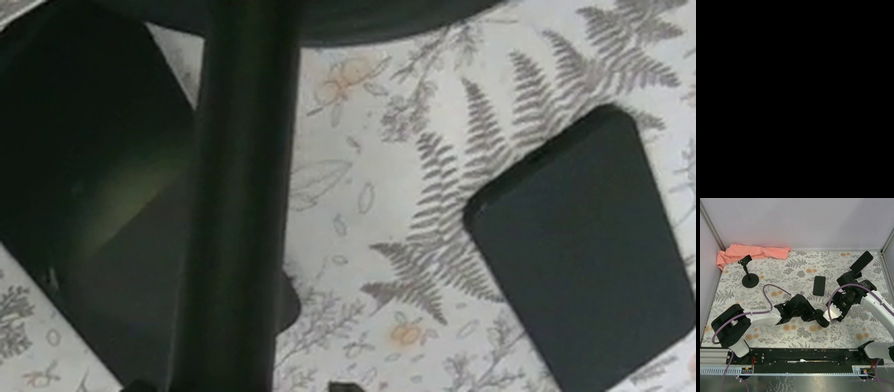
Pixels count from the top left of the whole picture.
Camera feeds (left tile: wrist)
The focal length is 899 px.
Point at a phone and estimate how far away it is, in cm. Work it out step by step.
Pixel: (583, 251)
Edge pixels: (510, 304), (665, 212)
Apparent size = √((665 - 510)² + (304 - 212)²) = 180 px
Real size ≈ 7.2 cm
Depth = focal length · real size / apparent size = 899 · 7.2 / 180 = 36.0 cm
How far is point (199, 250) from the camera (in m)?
0.133
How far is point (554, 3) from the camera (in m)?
0.285
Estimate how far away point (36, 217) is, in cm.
26.3
